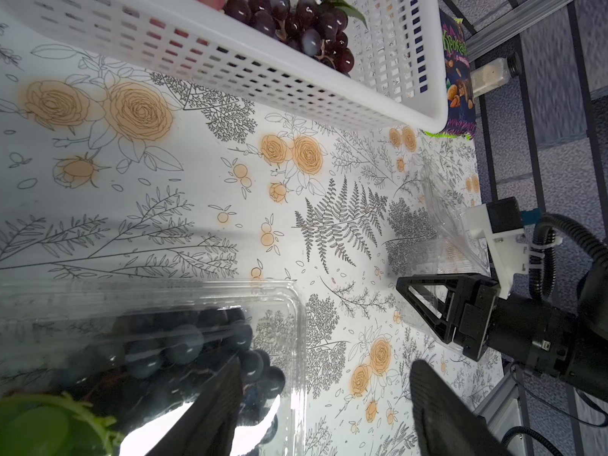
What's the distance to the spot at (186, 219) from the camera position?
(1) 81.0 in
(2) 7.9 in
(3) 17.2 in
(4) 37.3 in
(2)
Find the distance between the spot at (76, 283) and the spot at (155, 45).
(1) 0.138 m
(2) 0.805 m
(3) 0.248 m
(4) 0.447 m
(1)
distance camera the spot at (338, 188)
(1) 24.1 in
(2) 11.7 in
(2)
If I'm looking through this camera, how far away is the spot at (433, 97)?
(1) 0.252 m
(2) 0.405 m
(1)
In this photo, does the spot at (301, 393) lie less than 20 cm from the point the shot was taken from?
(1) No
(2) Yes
(1)
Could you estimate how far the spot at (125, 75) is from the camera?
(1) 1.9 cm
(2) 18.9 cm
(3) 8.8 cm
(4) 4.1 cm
(2)
